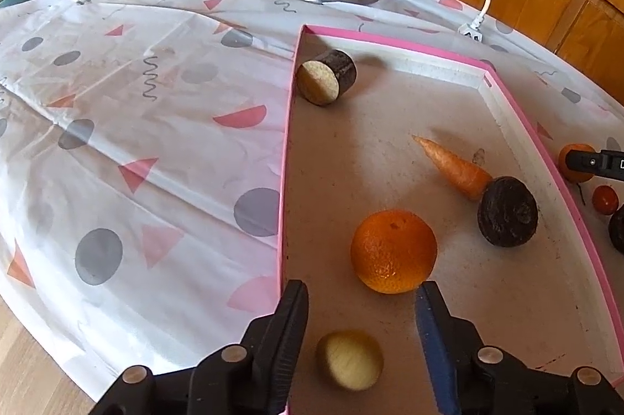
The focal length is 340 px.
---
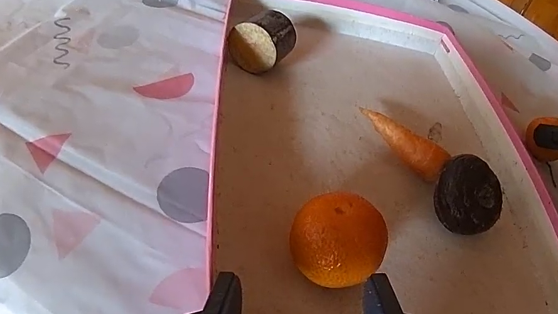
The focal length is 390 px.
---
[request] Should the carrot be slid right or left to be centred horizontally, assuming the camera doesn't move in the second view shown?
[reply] left
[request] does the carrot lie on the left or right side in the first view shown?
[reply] right
